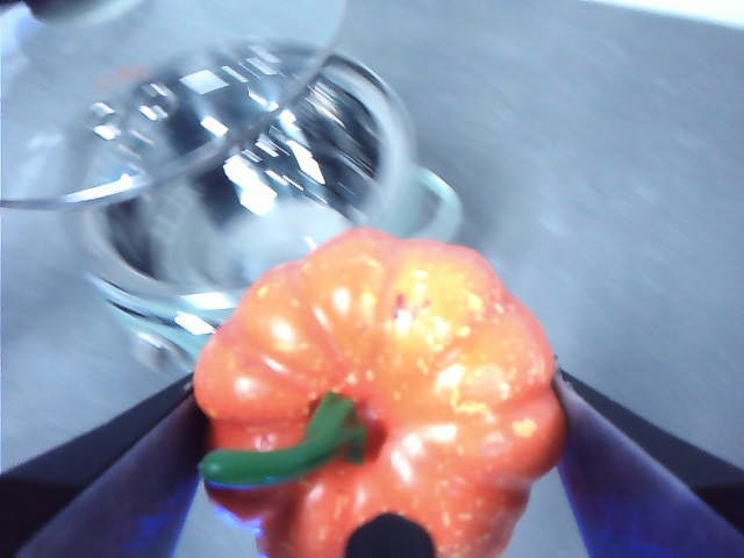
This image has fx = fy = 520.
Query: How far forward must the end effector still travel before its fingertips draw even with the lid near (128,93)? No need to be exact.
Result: Something like 31cm.
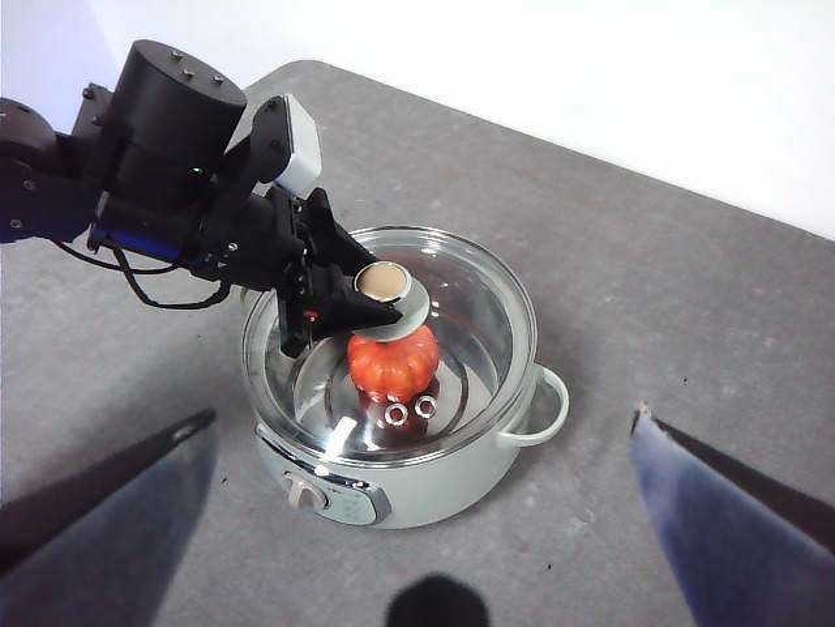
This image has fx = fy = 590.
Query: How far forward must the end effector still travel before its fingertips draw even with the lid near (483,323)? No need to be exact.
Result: Something like 39cm.
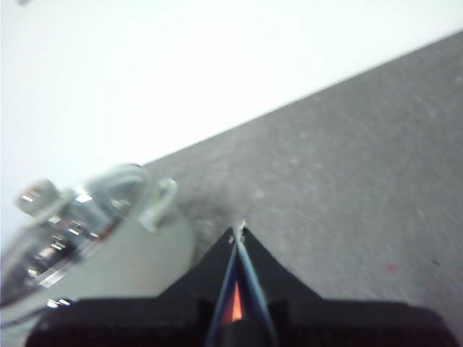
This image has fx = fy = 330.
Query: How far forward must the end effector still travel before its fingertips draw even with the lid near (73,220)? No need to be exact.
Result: Something like 25cm.
